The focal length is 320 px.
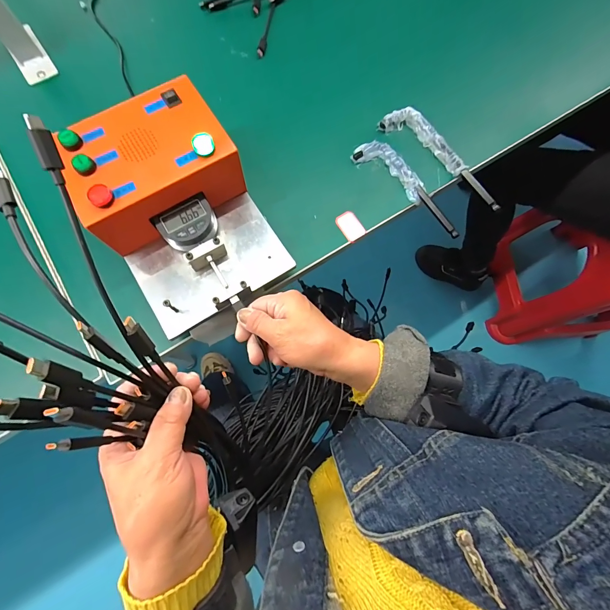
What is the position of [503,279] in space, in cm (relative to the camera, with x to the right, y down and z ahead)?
(62.7, -8.2, 102.7)

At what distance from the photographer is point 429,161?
1.349ft

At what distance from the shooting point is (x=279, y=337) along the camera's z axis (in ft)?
0.901

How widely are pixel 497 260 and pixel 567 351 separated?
1.549 feet

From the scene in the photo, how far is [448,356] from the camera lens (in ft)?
1.039

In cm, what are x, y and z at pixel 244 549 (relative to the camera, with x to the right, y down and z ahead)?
(-4.9, 19.6, 26.2)

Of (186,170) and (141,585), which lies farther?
(186,170)

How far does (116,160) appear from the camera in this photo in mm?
291

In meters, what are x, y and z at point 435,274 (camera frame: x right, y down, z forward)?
(0.472, -0.112, 1.170)

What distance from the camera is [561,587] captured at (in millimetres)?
134

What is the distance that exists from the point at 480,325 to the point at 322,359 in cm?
115.4

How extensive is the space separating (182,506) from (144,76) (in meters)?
0.506

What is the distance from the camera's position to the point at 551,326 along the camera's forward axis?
103.3 cm

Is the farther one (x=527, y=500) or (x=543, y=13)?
(x=543, y=13)

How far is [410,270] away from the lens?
1.206 metres

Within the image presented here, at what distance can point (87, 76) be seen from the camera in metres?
0.432

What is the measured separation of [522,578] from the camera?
0.465ft

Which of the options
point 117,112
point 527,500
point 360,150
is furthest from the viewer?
point 360,150

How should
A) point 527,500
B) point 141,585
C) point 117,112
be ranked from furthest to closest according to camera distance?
point 117,112 → point 141,585 → point 527,500

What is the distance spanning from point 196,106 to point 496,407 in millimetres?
391

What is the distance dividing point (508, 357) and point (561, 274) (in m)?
0.366

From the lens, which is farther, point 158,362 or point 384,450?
point 384,450

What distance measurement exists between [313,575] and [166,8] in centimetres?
67.4
